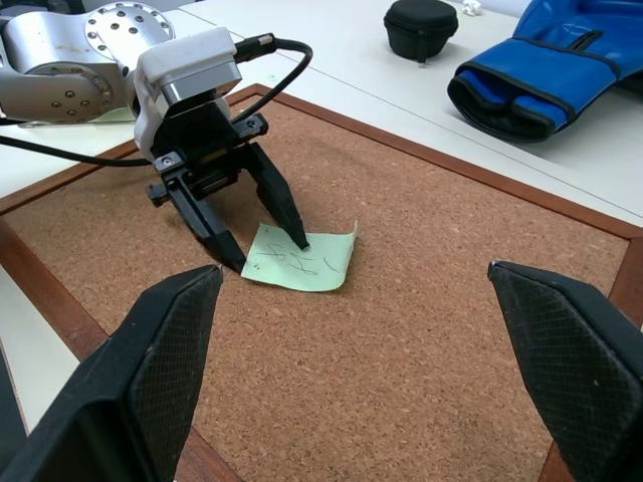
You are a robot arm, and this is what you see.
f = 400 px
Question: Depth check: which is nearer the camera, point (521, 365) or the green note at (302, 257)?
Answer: point (521, 365)

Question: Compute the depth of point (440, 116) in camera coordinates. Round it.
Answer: 16 inches

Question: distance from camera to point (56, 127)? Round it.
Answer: 16 inches

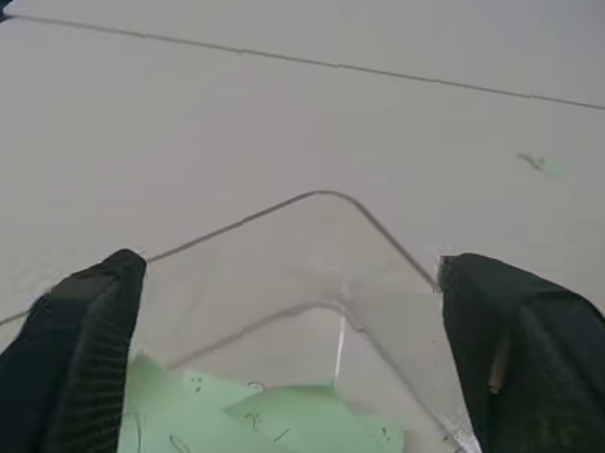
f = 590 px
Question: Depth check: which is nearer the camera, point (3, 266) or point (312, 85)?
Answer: point (3, 266)

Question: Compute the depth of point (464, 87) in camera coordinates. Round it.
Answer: 14 inches

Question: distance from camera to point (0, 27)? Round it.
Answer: 17 inches

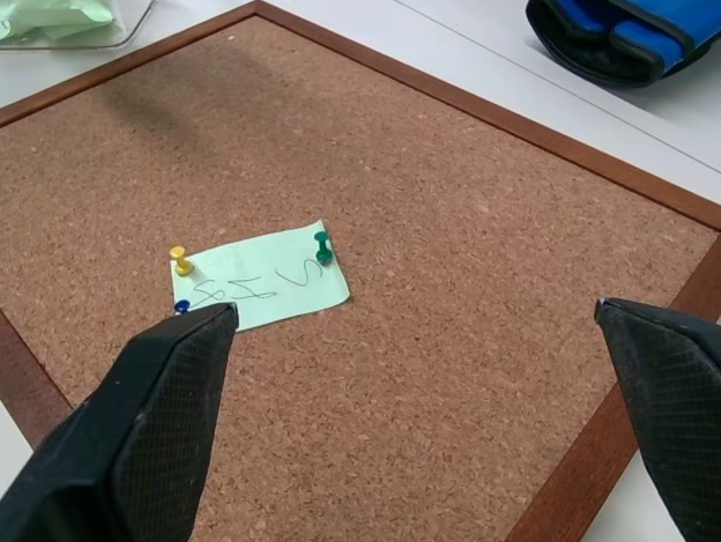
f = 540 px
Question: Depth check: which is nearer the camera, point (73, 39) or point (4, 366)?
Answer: point (4, 366)

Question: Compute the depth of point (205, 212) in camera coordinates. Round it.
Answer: 11 inches

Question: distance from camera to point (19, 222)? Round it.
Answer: 11 inches

